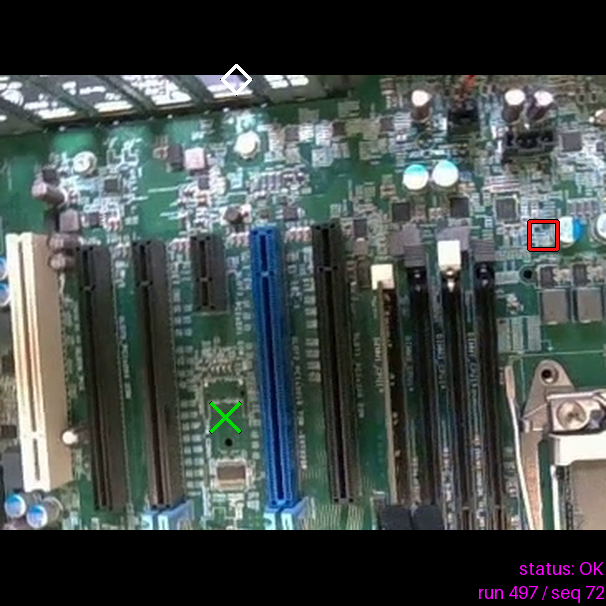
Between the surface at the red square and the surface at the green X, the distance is 12.0cm.
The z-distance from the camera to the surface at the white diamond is 20.5cm.
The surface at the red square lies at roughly 20.2cm from the camera.
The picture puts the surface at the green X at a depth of 22.2cm.
